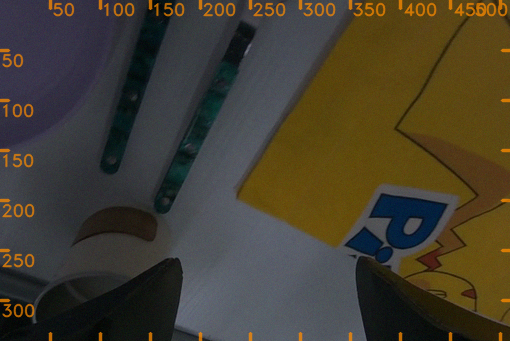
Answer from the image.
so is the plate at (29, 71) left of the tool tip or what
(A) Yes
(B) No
A
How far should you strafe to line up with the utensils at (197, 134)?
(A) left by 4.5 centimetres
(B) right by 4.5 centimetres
A
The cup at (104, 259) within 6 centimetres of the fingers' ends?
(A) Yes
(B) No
B
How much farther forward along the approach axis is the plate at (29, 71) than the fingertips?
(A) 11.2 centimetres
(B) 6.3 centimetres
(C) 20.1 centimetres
A
